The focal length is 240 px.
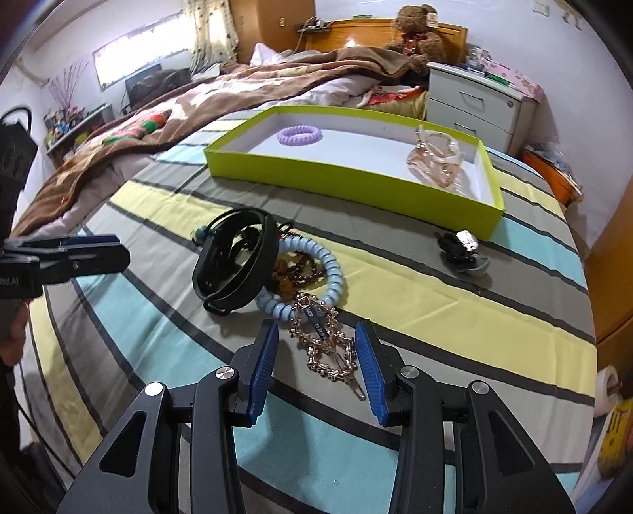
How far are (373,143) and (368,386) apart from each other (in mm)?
258

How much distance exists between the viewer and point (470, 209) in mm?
144

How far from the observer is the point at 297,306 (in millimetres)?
128

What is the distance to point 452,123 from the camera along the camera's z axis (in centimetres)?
72.9

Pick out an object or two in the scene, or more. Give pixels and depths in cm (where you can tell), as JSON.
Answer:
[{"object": "purple coil hair tie", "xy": [300, 135]}, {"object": "green box", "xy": [348, 184], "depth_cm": 17.6}, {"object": "small black clip", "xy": [461, 247], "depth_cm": 13.8}]

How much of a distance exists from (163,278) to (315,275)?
115 millimetres

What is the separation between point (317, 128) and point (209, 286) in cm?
23.7

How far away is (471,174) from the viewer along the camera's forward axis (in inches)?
8.39

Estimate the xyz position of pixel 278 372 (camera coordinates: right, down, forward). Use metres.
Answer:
(-0.018, 0.055, 0.116)

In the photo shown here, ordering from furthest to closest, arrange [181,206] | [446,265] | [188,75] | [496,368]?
1. [188,75]
2. [181,206]
3. [446,265]
4. [496,368]

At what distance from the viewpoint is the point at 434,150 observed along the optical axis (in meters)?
0.17

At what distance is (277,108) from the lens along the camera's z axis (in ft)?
0.96

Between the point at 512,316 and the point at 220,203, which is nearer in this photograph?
the point at 512,316

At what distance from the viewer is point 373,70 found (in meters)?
0.69

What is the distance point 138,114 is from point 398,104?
1676mm

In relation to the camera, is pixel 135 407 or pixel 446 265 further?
pixel 446 265

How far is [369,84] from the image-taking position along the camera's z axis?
2.396 ft

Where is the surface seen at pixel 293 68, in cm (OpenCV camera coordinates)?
(-10.2, -96.6, 90.0)
